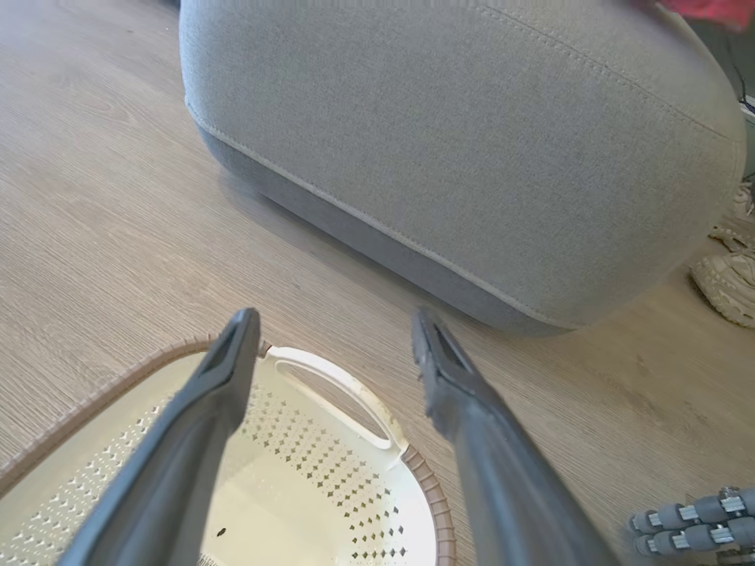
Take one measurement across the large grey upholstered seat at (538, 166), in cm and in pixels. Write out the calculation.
Actual span: about 51.6 cm
Edges: (228, 168), (741, 166)
Span in pixels = sqrt((741 - 228)^2 + (168 - 166)^2) = 513 px
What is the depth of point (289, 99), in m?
0.386
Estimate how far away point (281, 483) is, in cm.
34.2
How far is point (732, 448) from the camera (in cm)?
52.6
